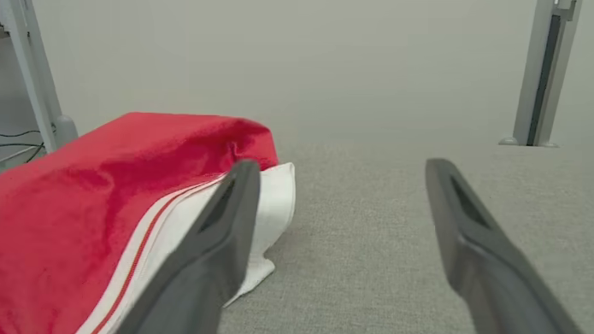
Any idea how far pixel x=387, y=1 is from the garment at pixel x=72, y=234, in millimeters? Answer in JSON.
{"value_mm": 625}
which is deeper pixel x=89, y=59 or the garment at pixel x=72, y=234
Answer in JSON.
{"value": "pixel x=89, y=59"}
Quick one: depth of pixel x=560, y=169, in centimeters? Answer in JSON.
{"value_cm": 38.6}
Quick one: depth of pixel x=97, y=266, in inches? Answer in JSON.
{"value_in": 10.2}
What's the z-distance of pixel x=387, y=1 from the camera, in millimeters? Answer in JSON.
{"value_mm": 705}
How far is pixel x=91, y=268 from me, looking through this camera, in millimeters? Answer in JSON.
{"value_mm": 257}
